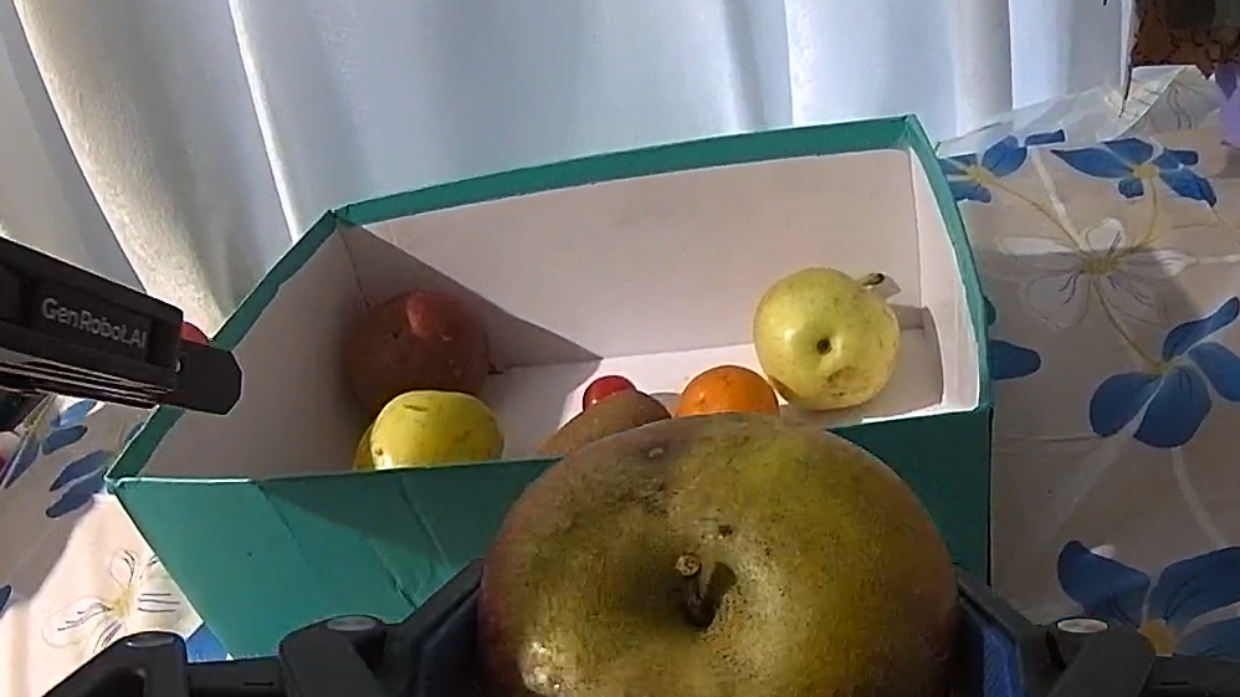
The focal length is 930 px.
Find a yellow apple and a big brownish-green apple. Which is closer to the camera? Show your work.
Yellow apple: pixel (824, 331), depth: about 36.8 cm
Big brownish-green apple: pixel (720, 610), depth: about 10.1 cm
Compare the depths: 10.1 < 36.8
Closer: big brownish-green apple
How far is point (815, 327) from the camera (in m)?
0.369
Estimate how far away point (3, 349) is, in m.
0.128
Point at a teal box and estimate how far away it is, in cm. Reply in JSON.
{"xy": [638, 264], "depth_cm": 43.4}
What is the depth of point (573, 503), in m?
0.111
